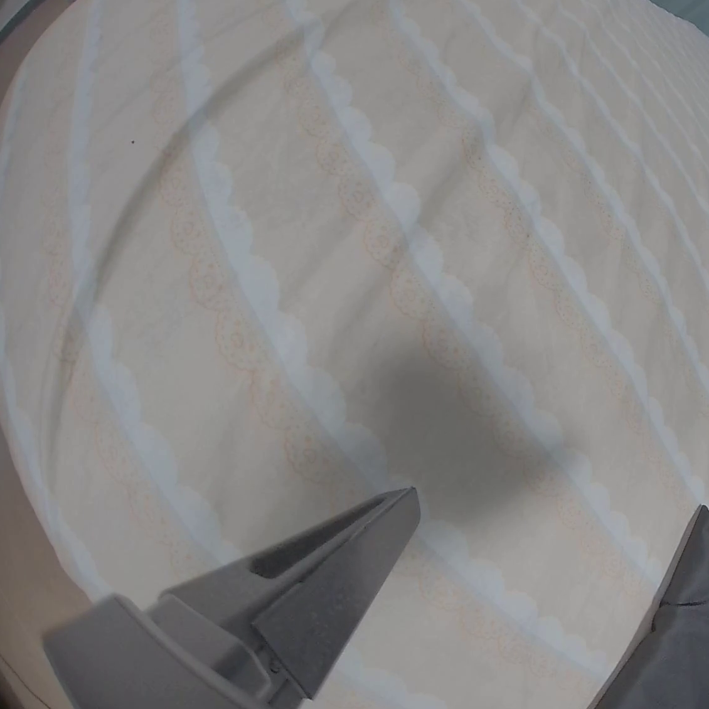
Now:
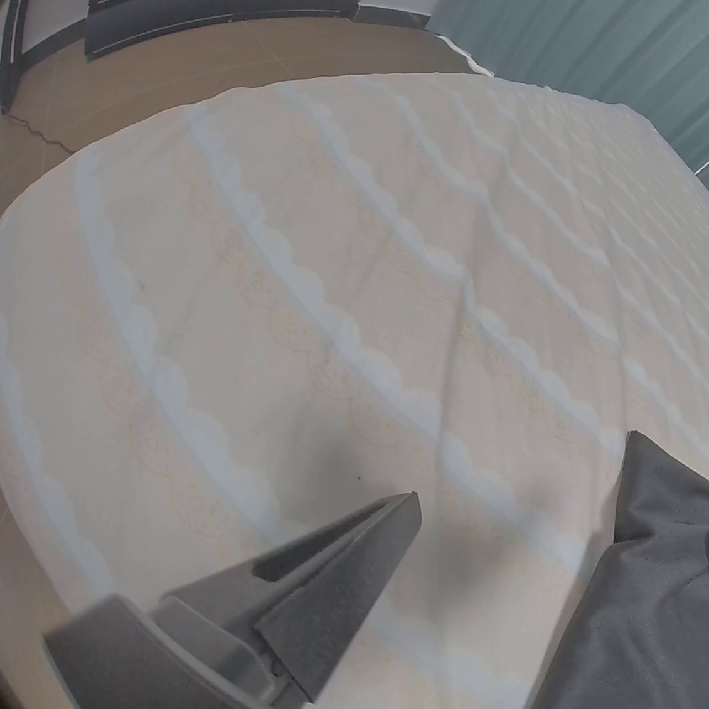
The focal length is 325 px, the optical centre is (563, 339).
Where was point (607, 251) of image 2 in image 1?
[543, 66]
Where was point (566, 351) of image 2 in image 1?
[396, 103]
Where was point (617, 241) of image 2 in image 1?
[568, 68]
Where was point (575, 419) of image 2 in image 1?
[358, 158]
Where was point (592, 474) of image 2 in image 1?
[342, 216]
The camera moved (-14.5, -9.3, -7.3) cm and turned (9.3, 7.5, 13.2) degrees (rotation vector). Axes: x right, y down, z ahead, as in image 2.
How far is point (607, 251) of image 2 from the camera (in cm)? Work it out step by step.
In image 1: (543, 66)
Lens distortion: too large to triangulate
Depth ~ 33.3 cm
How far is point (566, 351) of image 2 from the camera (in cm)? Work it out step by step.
In image 1: (396, 103)
Lens distortion: too large to triangulate
Depth ~ 22.6 cm
